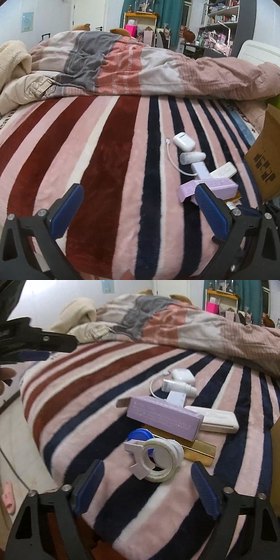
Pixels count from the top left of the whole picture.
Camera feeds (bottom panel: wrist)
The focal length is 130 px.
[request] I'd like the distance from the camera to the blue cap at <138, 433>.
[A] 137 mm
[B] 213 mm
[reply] A
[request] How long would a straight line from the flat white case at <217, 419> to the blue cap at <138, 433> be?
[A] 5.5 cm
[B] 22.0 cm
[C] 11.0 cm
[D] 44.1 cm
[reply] C
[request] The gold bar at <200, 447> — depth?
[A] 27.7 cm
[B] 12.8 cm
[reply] B
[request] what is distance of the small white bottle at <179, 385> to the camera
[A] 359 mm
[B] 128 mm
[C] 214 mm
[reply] C
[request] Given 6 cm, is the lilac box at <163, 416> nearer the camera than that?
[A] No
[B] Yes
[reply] A
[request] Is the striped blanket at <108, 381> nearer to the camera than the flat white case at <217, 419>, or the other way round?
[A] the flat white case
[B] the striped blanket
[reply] A
